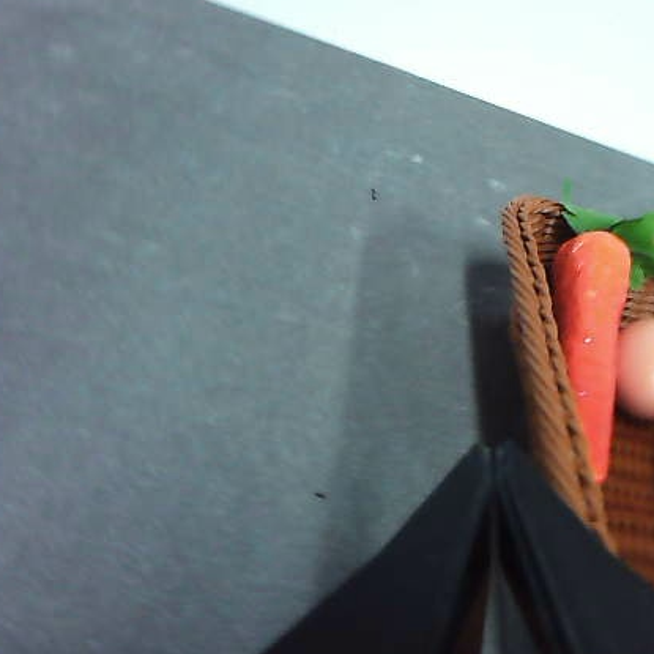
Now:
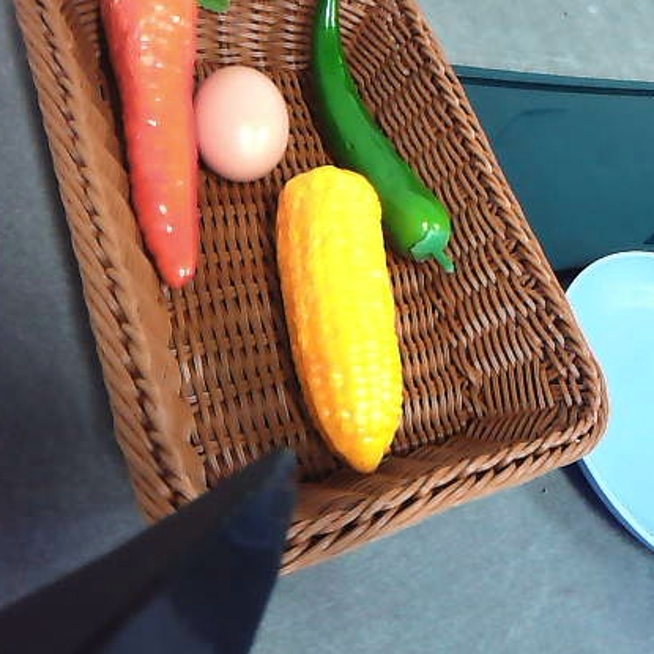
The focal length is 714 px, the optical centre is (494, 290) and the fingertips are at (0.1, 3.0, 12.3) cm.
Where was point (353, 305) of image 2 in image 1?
out of view
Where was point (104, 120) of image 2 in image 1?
[556, 329]
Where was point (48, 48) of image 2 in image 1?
[528, 264]
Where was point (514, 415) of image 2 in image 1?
out of view
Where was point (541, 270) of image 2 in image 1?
out of view
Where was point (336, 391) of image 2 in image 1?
out of view
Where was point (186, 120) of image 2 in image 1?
[613, 348]
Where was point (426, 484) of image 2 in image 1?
out of view
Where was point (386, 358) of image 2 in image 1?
out of view
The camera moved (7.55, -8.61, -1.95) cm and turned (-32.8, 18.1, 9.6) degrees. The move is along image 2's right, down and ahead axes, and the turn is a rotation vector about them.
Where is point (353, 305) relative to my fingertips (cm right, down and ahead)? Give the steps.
Same point in image 1: out of view, so can't triangulate
Depth by eye ≈ 29.5 cm
Right of the camera = (x − centre x) × depth / focal length = (353 − 494) × 29.5 / 714 = -5.8 cm
Down from the camera = (y − centre y) × depth / focal length = (305 − 290) × 29.5 / 714 = 0.6 cm
From the fingertips = (right, down, depth) − fingertips = (-5.8, 0.6, 29.5) − (0.1, 3.0, 12.3) = (-5.9, -2.4, 17.2) cm
Is that point where the fingertips would close? no
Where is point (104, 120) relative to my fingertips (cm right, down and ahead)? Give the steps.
Same point in image 1: (556, 329)
Lens distortion: small
With the camera's turn undone = (556, 329) rotated by (32.8, -18.1, -9.6) degrees = (280, -115)
Parallax in y = -115 − 120 = -235 px
Pixels from centre = -115 − 290 = -405 px
Depth = (focal length × move down − pixels from centre × move ahead) / parallax = (714 × (-8.61) − (-405) × (-1.95)) / (-235) = (-6147.54 − 789.75) / (-235) = -6937.29 / (-235) = 29.5 cm
Right of the camera = (x − centre x) × depth / focal length = (104 − 494) × 29.5 / 714 = -16.1 cm
Down from the camera = (y − centre y) × depth / focal length = (120 − 290) × 29.5 / 714 = -7.0 cm
From the fingertips = (right, down, depth) − fingertips = (-16.1, -7.0, 29.5) − (0.1, 3.0, 12.3) = (-16.2, -10.0, 17.2) cm
Is that point where the fingertips would close? no
